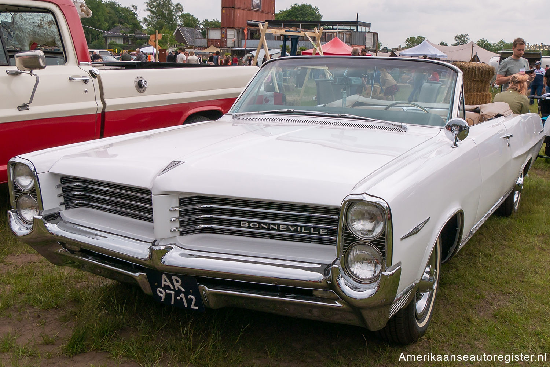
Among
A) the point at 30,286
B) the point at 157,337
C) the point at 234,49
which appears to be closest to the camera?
the point at 157,337

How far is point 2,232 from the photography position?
389 centimetres

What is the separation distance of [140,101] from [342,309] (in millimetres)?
3497

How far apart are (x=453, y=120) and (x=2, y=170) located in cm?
336

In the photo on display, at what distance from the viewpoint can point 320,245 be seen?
2.02m

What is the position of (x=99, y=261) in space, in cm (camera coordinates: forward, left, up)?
(237, 87, -39)

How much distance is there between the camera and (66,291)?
3.00 meters

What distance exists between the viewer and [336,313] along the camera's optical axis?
196 centimetres

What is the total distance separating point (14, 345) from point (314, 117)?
7.13 ft

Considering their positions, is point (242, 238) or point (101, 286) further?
point (101, 286)

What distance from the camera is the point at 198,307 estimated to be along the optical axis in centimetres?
215

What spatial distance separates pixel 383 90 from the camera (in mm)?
3240

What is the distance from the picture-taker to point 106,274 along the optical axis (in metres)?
2.40

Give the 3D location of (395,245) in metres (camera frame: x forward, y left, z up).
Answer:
(1.84, -0.46, -0.24)

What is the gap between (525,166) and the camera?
4602mm

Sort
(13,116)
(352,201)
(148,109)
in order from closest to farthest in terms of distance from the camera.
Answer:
(352,201) → (13,116) → (148,109)

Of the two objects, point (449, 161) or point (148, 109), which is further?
point (148, 109)

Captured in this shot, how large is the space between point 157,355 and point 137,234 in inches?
23.9

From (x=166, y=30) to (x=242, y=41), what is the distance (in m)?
10.3

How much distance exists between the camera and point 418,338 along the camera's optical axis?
2504 millimetres

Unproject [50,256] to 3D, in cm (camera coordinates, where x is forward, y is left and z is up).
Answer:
(257, 120, -39)

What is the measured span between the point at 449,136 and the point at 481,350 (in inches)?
45.0
